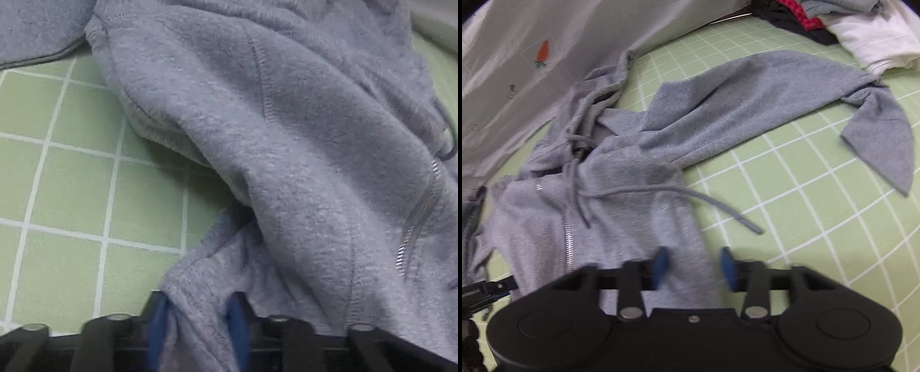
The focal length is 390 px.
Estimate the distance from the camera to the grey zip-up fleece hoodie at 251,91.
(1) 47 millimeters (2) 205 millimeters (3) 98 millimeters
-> (2)
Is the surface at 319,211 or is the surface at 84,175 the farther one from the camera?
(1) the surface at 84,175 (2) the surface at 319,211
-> (1)
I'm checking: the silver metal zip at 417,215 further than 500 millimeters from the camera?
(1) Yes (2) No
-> (2)
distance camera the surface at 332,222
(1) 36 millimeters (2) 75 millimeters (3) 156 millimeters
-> (3)
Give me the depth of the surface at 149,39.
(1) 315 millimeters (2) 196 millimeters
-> (2)
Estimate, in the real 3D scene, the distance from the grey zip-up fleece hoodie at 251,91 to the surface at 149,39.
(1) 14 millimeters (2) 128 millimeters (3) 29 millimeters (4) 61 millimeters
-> (4)
